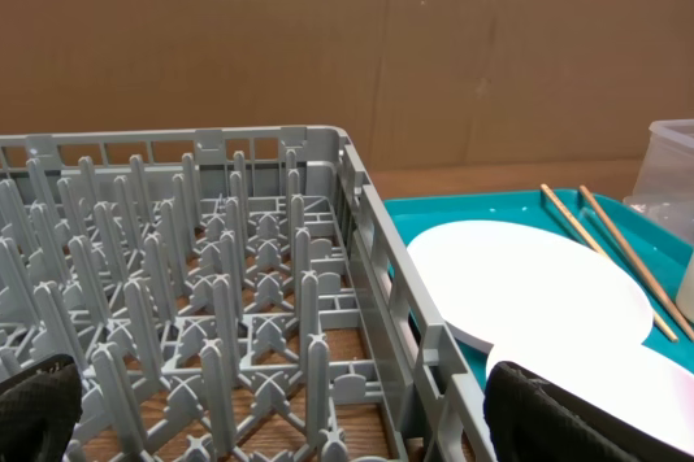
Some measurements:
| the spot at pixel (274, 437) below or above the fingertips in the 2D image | Below. |
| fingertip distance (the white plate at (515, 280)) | 35.8 cm. |
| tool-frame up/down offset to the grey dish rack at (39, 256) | Down by 11.7 cm. |
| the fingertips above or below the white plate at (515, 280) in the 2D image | Below. |
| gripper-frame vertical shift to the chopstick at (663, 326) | Down by 13.9 cm. |
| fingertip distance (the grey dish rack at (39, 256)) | 36.0 cm. |
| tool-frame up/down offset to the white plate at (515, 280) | Down by 13.9 cm. |
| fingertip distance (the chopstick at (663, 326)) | 37.7 cm. |
